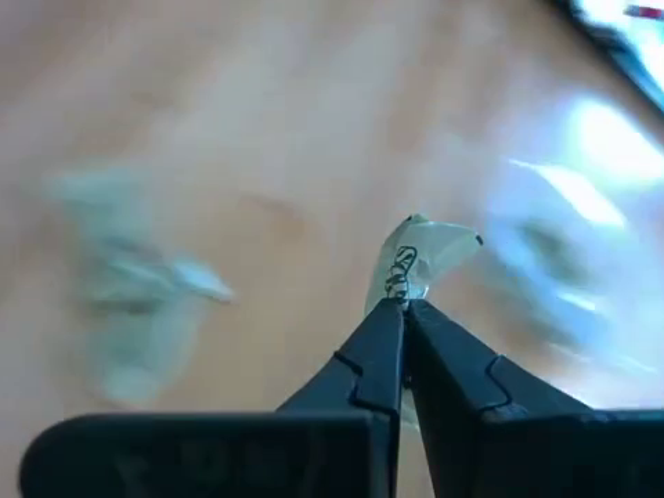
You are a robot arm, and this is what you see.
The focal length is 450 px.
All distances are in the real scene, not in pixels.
- point (26,140)–point (213,127) distance: 7.4cm
- camera range to point (291,334): 20.4cm
- nearest pick (point (313,108), point (213,127)): point (213,127)
- shallower of point (26,140) and point (603,357): point (26,140)
- point (603,357) / point (177,195) distance: 29.0cm
- depth reading for point (186,173): 20.9cm
- point (177,195) depth (from camera): 20.3cm
- distance point (291,334) to point (186,173): 8.6cm
